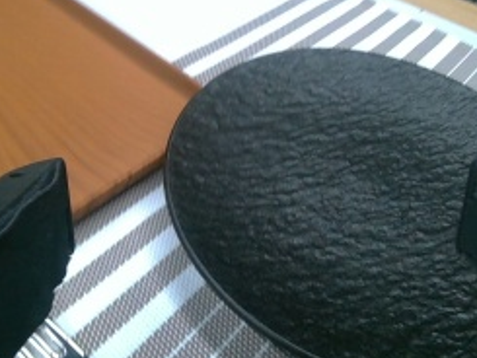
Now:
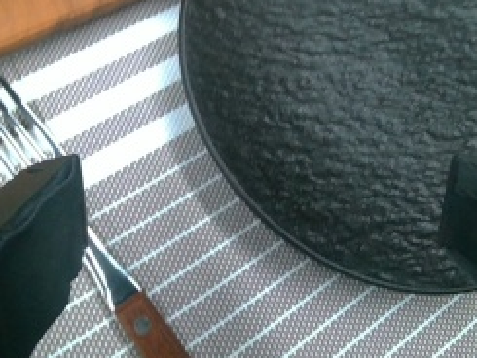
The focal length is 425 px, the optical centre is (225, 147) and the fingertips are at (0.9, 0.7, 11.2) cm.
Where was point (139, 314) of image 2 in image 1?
out of view
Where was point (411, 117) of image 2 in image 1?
[398, 221]
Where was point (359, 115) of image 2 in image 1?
[350, 233]
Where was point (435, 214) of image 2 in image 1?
[464, 303]
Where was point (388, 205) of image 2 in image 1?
[414, 307]
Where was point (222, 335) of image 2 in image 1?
out of view
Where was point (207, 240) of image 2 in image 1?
out of view
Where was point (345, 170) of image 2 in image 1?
[358, 284]
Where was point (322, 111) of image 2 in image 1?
[316, 238]
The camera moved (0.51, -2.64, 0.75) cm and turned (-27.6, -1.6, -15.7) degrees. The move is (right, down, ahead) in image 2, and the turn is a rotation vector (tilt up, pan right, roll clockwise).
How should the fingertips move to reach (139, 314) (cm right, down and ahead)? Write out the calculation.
Match in image 1: out of view, so can't triangulate
Estimated depth ≈ 15.7 cm
Right of the camera = (x - centre x) * depth / focal length = (139 - 225) * 15.7 / 425 = -3.2 cm
Down from the camera = (y - centre y) * depth / focal length = (314 - 147) * 15.7 / 425 = 6.2 cm
Offset = (right, down, depth) - fingertips = (-3.2, 6.2, 15.7) - (0.9, 0.7, 11.2) = (-4.1, 5.5, 4.5) cm
Would closing now pinch that exact spot? no
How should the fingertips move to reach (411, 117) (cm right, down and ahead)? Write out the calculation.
Match in image 1: (398, 221)
Lens distortion: small
Without the rotation = (398, 221) rotated by (27.6, 1.6, 15.7) degrees = (415, 62)
Disparity in y = 62 - 117 = -55 px
Pixels from centre = 62 - 147 = -85 px
Depth = (focal length * move down - pixels from centre * move ahead) / disparity = (425 * (-2.64) - (-85) * 0.75) / (-55) = (-1122 - (-63.75)) / (-55) = -1058.25 / (-55) = 19.2 cm
Right of the camera = (x - centre x) * depth / focal length = (411 - 225) * 19.2 / 425 = 8.4 cm
Down from the camera = (y - centre y) * depth / focal length = (117 - 147) * 19.2 / 425 = -1.4 cm
Offset = (right, down, depth) - fingertips = (8.4, -1.4, 19.2) - (0.9, 0.7, 11.2) = (7.5, -2.1, 8.0) cm
Would closing now pinch that exact spot? no
